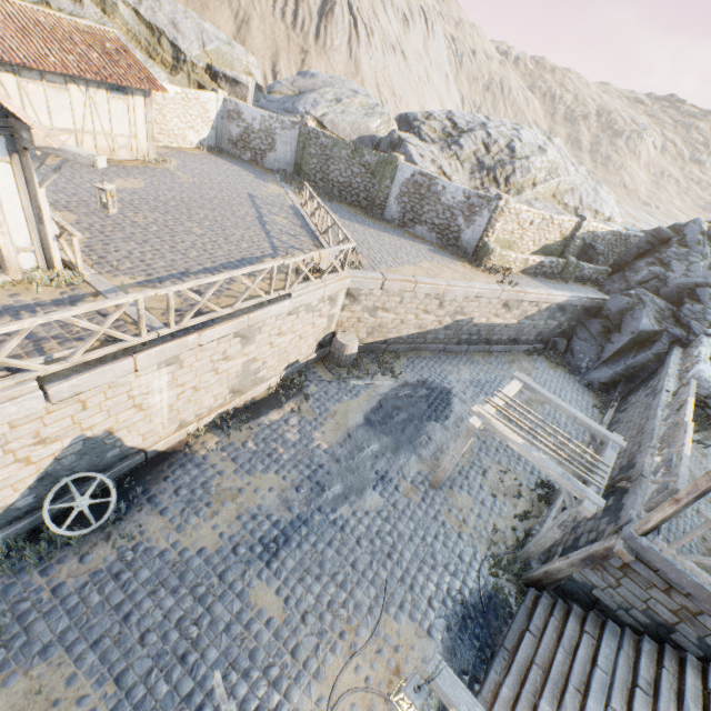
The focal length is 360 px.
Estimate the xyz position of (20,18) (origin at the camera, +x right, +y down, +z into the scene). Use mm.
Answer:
(-12388, -12470, 13148)

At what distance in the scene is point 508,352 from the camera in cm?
1852

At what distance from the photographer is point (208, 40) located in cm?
2259

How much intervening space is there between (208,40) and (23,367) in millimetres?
26727

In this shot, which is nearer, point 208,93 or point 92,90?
point 92,90

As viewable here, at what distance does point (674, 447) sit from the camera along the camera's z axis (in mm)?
7973

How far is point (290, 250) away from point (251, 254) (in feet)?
5.54

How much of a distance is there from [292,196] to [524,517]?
1777 cm

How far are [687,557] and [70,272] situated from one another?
13.6 m

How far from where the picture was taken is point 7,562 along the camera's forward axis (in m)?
6.45

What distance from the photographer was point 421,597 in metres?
7.96

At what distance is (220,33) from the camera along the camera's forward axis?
79.2ft

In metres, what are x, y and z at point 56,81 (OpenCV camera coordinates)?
(-11.21, -10.25, 13.31)

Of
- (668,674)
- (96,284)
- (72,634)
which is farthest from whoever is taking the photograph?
(96,284)

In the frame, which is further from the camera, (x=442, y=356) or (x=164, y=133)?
(x=164, y=133)

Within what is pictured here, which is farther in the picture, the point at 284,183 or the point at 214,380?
the point at 284,183

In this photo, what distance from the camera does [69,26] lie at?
1449 centimetres

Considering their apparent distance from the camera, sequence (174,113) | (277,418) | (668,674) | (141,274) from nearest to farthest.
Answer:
(668,674) < (141,274) < (277,418) < (174,113)

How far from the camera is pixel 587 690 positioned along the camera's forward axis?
21.2ft

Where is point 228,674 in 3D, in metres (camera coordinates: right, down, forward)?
(-2.20, 5.51, 6.14)

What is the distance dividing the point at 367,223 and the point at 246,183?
669cm

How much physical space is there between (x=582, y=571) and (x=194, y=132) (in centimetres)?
2708

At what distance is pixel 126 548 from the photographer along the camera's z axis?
721 centimetres
